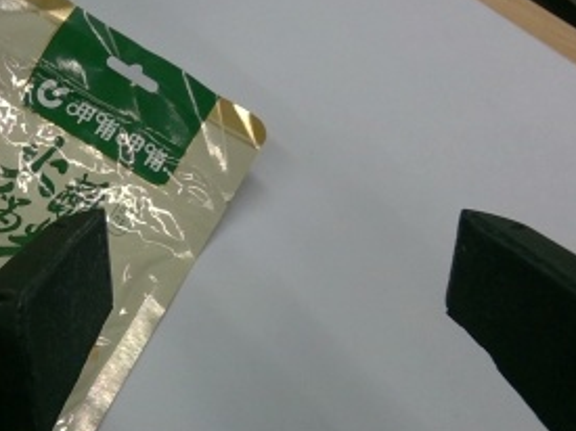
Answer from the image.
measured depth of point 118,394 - 6 in
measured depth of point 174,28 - 10 in
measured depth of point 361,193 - 9 in
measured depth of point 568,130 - 11 in
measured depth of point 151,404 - 6 in
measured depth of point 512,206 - 10 in
